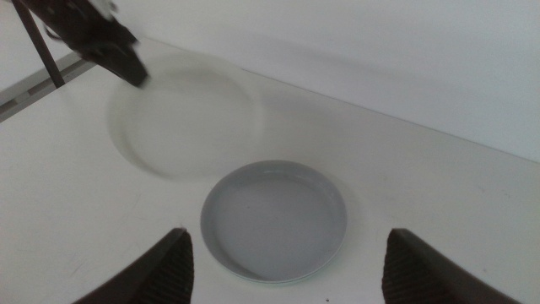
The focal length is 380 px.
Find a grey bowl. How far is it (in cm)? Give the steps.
Pixel: (274, 220)
Edges: (200, 221), (347, 221)
Apparent size = 347 - 200 = 147 px
Real size ≈ 18.9 cm
Depth = focal length × real size / apparent size = 380 × 18.9 / 147 = 48.9 cm
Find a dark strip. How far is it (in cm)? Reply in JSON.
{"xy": [35, 84], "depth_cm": 81.0}
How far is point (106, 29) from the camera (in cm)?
38.9
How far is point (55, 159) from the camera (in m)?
0.616
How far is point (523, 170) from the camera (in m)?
0.561
